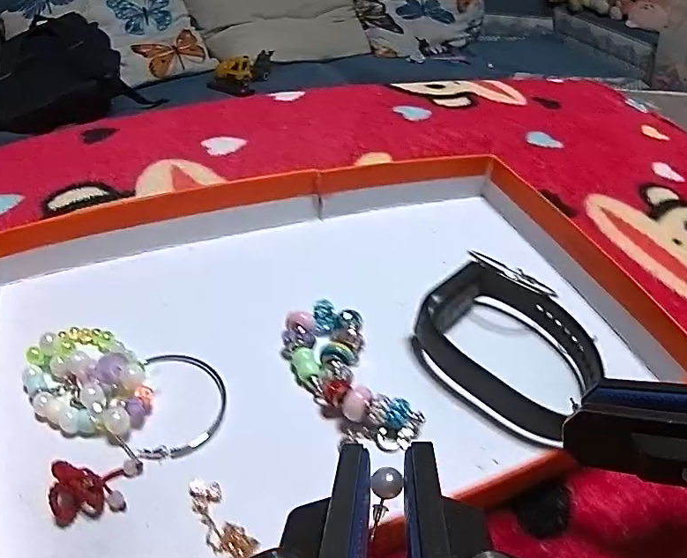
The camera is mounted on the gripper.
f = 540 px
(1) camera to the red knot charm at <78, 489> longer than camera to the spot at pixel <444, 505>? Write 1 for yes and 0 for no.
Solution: 1
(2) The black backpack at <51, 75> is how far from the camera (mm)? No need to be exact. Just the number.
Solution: 1165
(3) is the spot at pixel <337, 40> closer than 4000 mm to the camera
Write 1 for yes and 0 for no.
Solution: 1
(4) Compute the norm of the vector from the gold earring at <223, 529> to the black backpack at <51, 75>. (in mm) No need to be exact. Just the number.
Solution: 1367
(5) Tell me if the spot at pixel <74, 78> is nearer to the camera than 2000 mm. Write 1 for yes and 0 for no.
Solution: 1
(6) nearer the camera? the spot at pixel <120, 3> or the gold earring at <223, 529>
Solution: gold earring at <223, 529>
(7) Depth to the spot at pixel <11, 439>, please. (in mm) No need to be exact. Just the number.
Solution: 178
